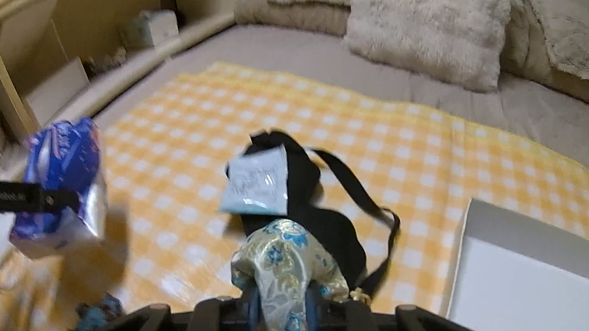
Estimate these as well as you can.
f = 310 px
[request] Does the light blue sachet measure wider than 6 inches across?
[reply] Nope.
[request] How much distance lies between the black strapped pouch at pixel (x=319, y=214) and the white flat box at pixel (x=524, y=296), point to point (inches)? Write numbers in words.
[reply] Nine inches.
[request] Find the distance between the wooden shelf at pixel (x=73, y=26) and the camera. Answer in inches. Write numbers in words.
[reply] Twenty-one inches.
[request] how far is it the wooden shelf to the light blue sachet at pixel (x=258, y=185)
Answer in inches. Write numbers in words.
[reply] Twenty-eight inches.
